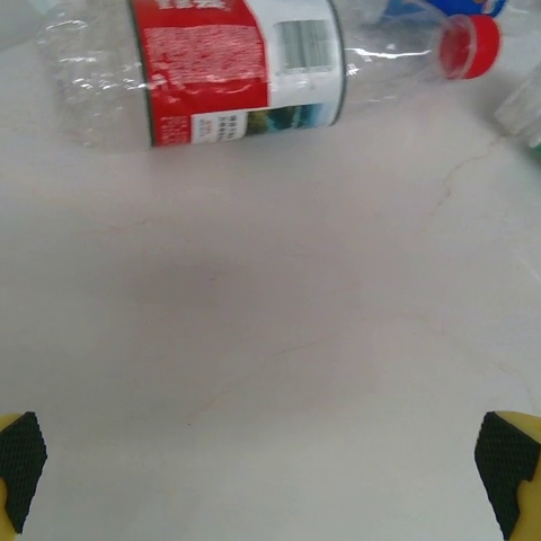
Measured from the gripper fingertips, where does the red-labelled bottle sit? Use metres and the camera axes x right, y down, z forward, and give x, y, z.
-0.006, -0.119, 0.090
